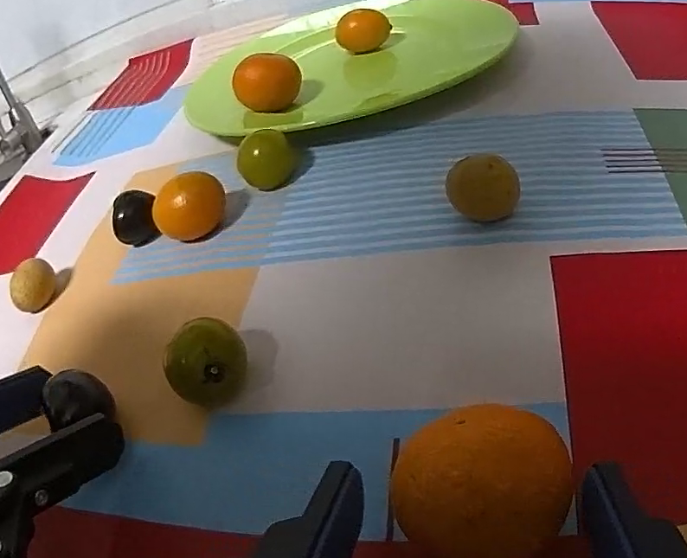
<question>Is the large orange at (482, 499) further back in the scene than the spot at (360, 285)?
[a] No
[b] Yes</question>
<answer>a</answer>
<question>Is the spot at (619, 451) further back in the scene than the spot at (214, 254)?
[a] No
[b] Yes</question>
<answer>a</answer>
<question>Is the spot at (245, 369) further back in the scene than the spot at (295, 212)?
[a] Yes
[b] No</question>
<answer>b</answer>
